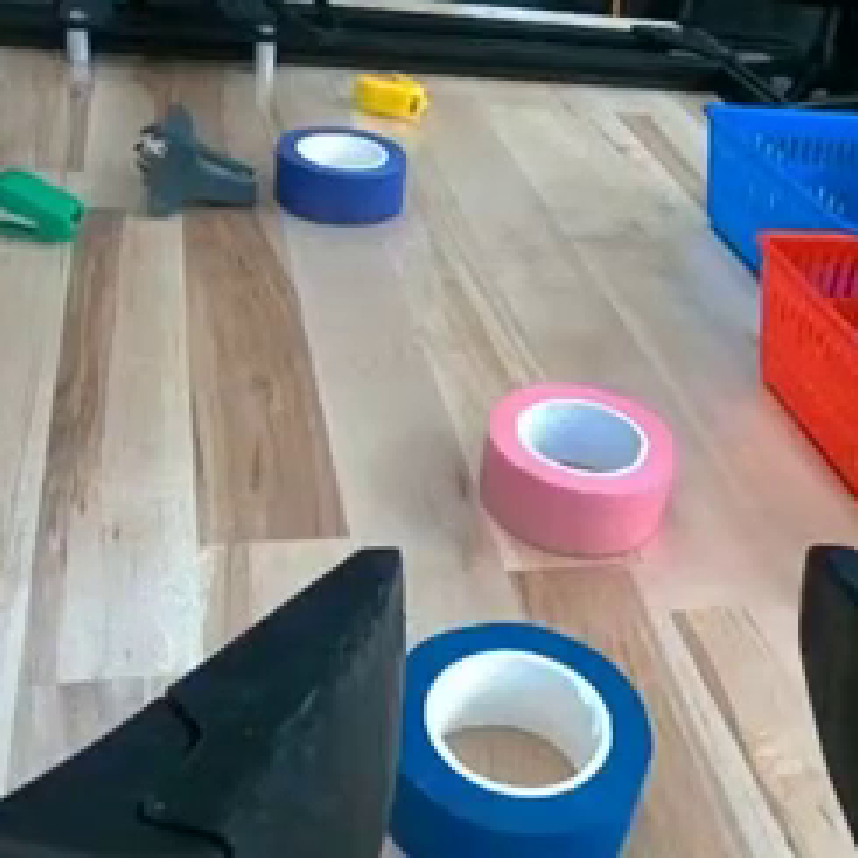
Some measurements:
**Question:** Ignore everything else; how wide is the pink tape roll seen at <579, 450> (cm)?
**Answer:** 5.9 centimeters

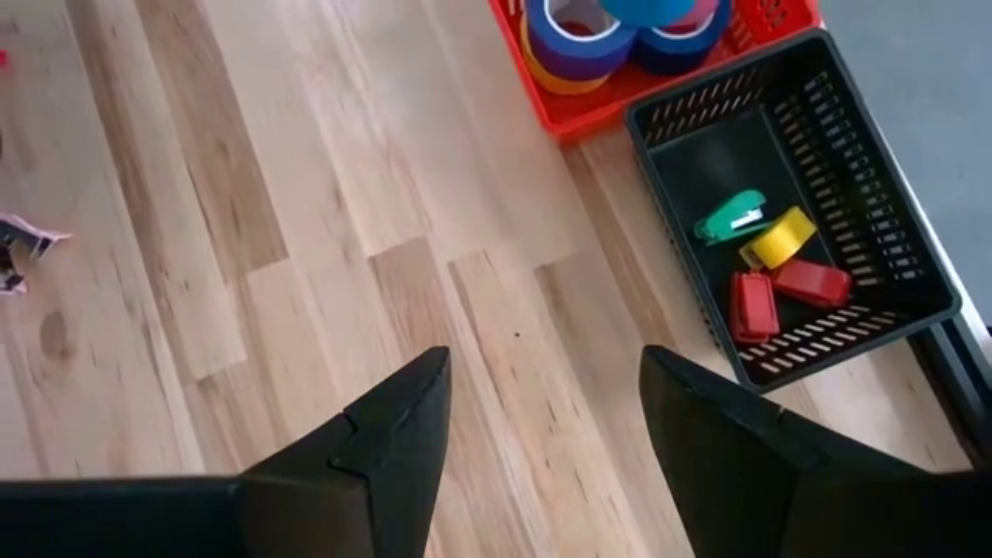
**Question:** Ignore everything else; how wide is the black basket (cm)?
**Answer:** 11.3 centimeters

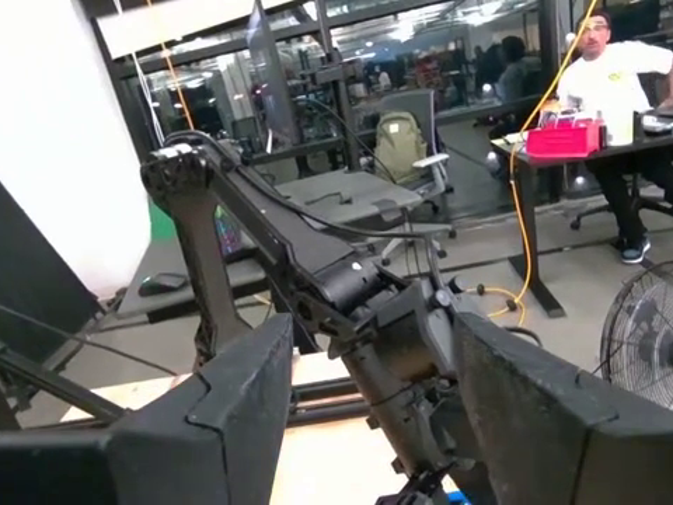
**Question:** Ignore everything else; how wide is the red basket (cm)?
**Answer:** 17.3 centimeters

